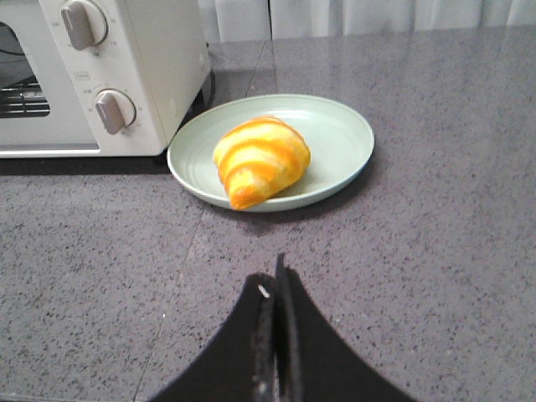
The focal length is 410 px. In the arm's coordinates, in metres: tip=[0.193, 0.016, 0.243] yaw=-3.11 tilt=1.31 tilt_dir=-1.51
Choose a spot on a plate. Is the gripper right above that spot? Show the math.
Plate: pixel (337, 134)
Spot straight below the gripper: below the image
Offset right in the image ≈ 0.057 m
Offset up in the image ≈ 0.302 m
Image right, in the arm's axes = (cos(yaw), sin(yaw)) = (cos(-3.11), sin(-3.11)) = (-1.000, -0.032)
Image up, in the arm's axes = (-sin(yaw), cos(yaw)) = (0.032, -1.000)
Move = offset right × image right + offset up × image up = 0.057 × (-1.000, -0.032) + 0.302 × (0.032, -1.000) = (-0.047, -0.304) m
New position = tip + move = (0.193, 0.016) + (-0.047, -0.304) = (0.146, -0.288) m
Distance to move = √((-0.047)² + (-0.304)²) = 0.308 m
Lined up (within 0.02 m)? 0.308 ≥ 0.02, so no
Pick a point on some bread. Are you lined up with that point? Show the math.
Bread: pixel (263, 155)
Spot straight below the gripper: below the image
Offset right in the image ≈ -0.014 m
Offset up in the image ≈ 0.200 m
Image right, in the arm's axes = (cos(yaw), sin(yaw)) = (cos(-3.11), sin(-3.11)) = (-1.000, -0.032)
Image up, in the arm's axes = (-sin(yaw), cos(yaw)) = (0.032, -1.000)
Move = offset right × image right + offset up × image up = -0.014 × (-1.000, -0.032) + 0.200 × (0.032, -1.000) = (0.020, -0.200) m
New position = tip + move = (0.193, 0.016) + (0.020, -0.200) = (0.213, -0.184) m
Distance to move = √(0.020² + (-0.200)²) = 0.201 m
Lined up (within 0.02 m)? 0.201 ≥ 0.02, so no
